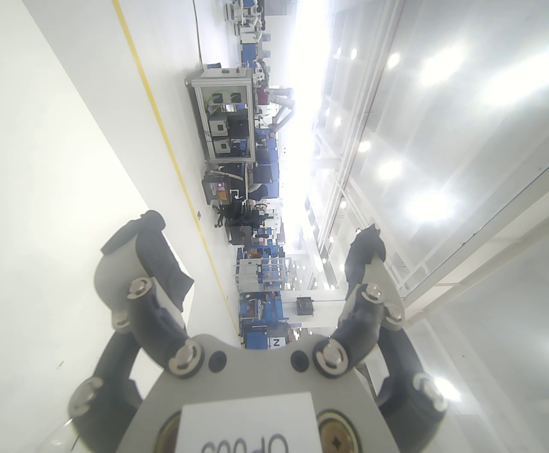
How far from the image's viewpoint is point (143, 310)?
6.7 cm

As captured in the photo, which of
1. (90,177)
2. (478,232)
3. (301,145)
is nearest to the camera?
(90,177)

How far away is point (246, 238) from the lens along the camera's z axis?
16.403ft

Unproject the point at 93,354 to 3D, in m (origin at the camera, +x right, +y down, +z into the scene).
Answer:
(-0.334, 0.254, 0.375)

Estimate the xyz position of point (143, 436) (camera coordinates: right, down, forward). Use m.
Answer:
(-0.030, 0.052, 0.047)

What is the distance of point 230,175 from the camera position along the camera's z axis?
3357mm

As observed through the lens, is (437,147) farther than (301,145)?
No

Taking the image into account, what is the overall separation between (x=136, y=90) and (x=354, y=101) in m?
6.187

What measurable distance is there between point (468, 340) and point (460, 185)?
3040mm

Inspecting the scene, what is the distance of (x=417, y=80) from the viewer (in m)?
4.162

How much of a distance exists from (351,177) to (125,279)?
7.572 metres

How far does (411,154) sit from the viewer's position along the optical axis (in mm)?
4512

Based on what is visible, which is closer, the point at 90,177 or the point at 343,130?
the point at 90,177

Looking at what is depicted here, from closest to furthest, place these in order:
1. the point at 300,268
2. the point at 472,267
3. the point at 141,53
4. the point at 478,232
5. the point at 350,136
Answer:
the point at 141,53, the point at 478,232, the point at 472,267, the point at 350,136, the point at 300,268

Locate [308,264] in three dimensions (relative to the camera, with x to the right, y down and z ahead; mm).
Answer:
(1769, 1583, 7655)

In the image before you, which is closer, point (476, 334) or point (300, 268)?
point (476, 334)

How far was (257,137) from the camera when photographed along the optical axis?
3.506 meters

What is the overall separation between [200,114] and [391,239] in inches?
220.14

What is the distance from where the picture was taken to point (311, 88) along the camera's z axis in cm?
630.1

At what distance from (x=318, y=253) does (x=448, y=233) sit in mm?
4376

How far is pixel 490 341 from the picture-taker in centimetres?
341.6

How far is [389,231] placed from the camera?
5.428 m

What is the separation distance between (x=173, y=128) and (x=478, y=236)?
498.6cm
